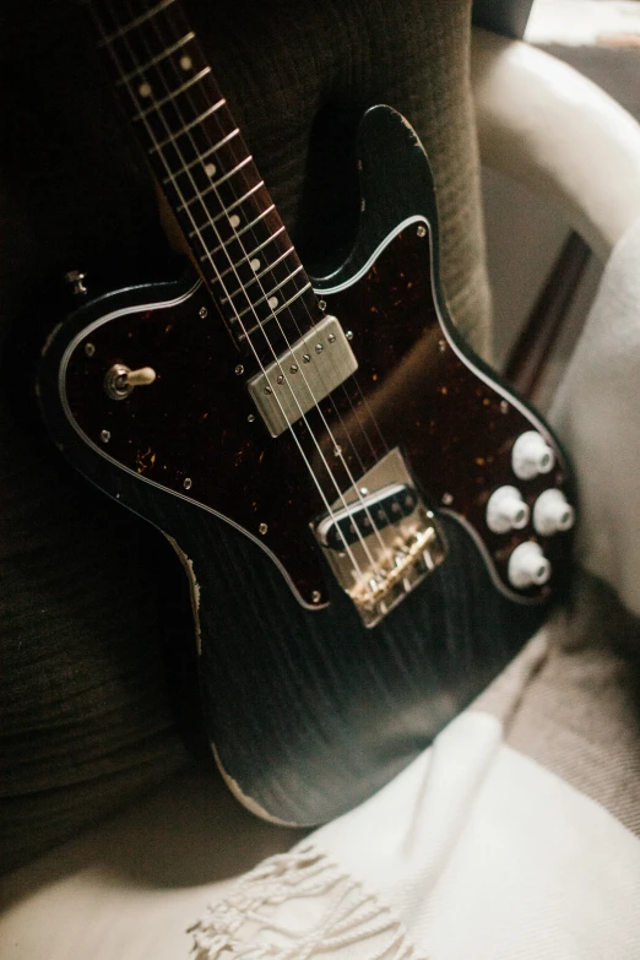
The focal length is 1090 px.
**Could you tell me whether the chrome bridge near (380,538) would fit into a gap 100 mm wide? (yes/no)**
Yes.

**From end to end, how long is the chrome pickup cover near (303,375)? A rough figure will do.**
68 mm.

